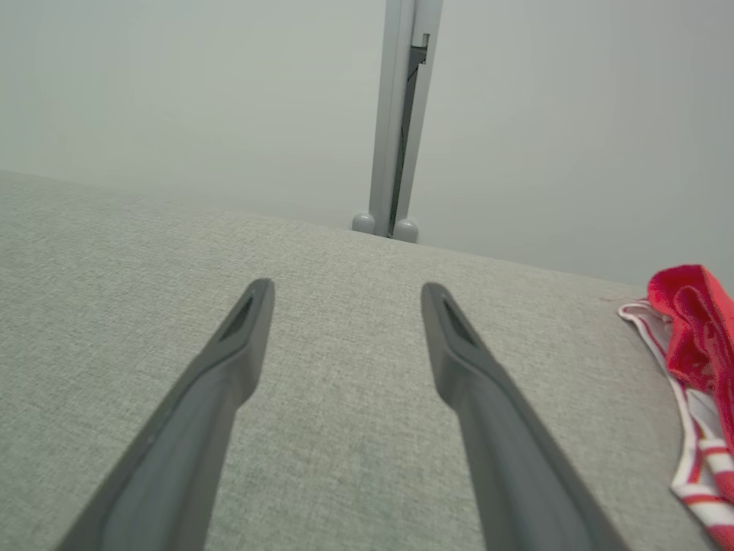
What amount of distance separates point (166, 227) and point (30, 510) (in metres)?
0.227

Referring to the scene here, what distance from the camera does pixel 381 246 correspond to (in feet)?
1.042

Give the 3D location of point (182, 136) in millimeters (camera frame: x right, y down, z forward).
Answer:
(-324, -244, 632)

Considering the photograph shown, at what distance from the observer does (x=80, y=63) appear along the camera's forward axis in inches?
23.70

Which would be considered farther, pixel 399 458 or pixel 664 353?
pixel 664 353

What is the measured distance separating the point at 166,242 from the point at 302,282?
11.8 cm

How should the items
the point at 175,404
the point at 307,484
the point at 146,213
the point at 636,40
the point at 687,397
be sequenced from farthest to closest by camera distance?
the point at 636,40 → the point at 146,213 → the point at 687,397 → the point at 307,484 → the point at 175,404

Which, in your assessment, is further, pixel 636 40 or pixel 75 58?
pixel 75 58

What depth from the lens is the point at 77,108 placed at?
654 mm

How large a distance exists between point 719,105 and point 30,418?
67.3 centimetres

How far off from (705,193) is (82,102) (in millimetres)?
997

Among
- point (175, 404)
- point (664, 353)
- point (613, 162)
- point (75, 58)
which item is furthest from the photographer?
point (75, 58)

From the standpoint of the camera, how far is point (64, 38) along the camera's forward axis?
23.00 inches

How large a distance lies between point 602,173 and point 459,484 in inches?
19.71

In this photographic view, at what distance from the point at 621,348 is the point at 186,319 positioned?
0.259 m

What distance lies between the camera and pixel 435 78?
49.6 cm

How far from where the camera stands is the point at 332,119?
0.552m

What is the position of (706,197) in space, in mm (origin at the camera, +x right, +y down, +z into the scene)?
(438, -100, 485)

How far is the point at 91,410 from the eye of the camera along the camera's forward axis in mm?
155

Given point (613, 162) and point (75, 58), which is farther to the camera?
point (75, 58)

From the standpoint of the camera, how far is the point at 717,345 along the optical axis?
189mm

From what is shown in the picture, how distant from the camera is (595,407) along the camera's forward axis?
7.38 inches

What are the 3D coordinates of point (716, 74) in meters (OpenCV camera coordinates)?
(0.396, -0.227, 0.415)
